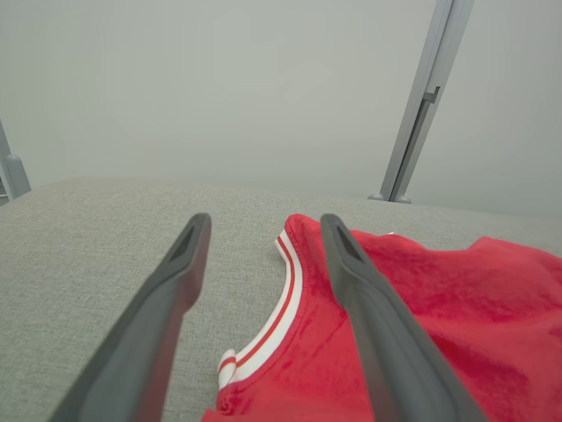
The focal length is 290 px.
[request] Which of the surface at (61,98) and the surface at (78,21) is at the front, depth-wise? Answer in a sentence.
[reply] In this photo, of the surface at (61,98) and the surface at (78,21), the one closer to the camera is the surface at (78,21).
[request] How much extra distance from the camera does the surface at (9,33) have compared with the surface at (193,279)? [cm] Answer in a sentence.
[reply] The range offset of the surface at (9,33) beyond the surface at (193,279) is 50.6 cm.
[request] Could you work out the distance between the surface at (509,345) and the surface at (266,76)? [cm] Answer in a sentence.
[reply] Taking depth into account, the surface at (509,345) and the surface at (266,76) are 59.8 cm apart.
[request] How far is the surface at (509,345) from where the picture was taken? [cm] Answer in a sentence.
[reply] Measured from the camera, the surface at (509,345) is 18.0 cm away.
